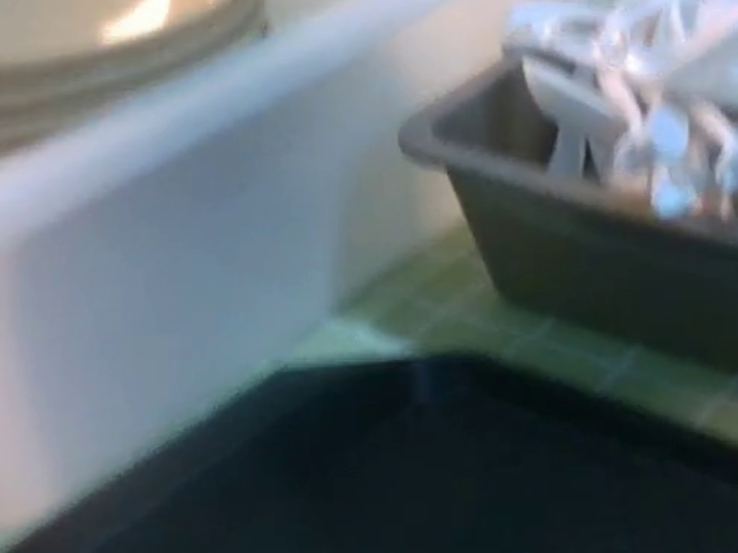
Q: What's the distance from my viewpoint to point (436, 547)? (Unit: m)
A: 0.443 meters.
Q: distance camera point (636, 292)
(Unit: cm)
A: The depth is 51.6 centimeters.
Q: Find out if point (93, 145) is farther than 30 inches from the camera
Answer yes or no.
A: no
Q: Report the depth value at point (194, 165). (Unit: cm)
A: 48.9 centimeters from the camera.
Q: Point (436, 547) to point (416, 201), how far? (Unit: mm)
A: Around 204 millimeters.
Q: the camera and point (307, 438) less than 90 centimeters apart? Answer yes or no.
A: yes
